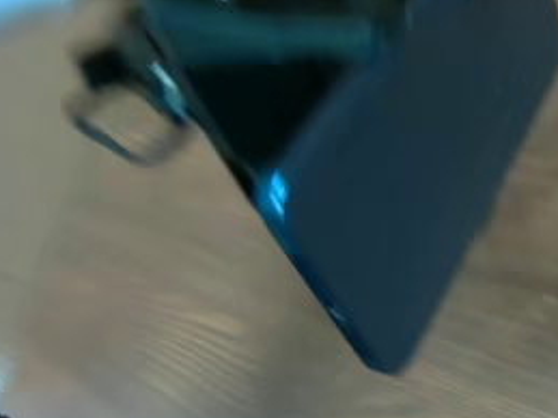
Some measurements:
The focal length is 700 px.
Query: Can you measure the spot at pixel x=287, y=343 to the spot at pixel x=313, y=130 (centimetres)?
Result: ~37.0 centimetres
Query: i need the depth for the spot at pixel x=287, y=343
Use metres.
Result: ~0.528 metres
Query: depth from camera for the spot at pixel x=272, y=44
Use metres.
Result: ~0.200 metres
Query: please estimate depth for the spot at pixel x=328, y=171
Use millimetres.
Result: ~176 millimetres
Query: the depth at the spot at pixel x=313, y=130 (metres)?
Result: ~0.179 metres
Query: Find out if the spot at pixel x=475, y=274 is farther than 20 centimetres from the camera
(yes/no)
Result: Yes
